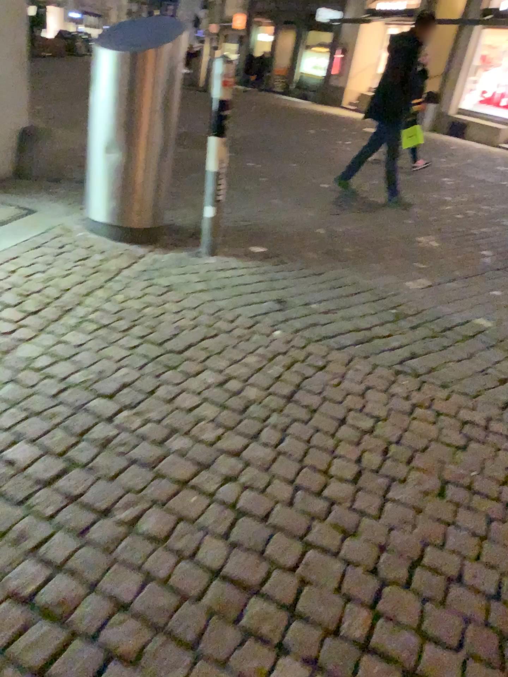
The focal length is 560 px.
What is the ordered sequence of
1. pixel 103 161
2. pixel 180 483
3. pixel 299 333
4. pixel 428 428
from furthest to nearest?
pixel 103 161, pixel 299 333, pixel 428 428, pixel 180 483

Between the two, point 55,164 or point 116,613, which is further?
point 55,164

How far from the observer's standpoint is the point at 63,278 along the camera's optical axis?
2.94 m

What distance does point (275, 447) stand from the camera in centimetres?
200

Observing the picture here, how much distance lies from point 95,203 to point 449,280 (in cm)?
245

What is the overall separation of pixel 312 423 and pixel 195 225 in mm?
2357

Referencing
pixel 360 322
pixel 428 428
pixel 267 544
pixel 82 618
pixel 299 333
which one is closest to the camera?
pixel 82 618

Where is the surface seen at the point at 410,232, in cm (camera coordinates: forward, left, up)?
(497, -139, 87)

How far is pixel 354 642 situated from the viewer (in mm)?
1360

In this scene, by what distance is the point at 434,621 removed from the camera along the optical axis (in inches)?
57.2

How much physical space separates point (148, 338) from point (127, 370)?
286 millimetres

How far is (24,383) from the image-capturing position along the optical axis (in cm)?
209

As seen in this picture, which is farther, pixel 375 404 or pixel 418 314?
pixel 418 314

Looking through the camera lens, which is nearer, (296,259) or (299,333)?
(299,333)

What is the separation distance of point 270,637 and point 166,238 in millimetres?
2861

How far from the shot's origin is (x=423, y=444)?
2.15m

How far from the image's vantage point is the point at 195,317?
2.80m

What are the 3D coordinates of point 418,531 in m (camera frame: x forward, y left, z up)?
(1.74, -0.51, -0.62)

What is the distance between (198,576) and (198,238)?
2635 mm

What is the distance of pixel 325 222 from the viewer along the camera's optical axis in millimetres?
4887

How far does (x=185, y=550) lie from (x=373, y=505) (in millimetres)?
637

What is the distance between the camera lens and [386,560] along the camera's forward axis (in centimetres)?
161

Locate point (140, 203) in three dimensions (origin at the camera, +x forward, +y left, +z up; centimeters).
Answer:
(349, 70, 79)
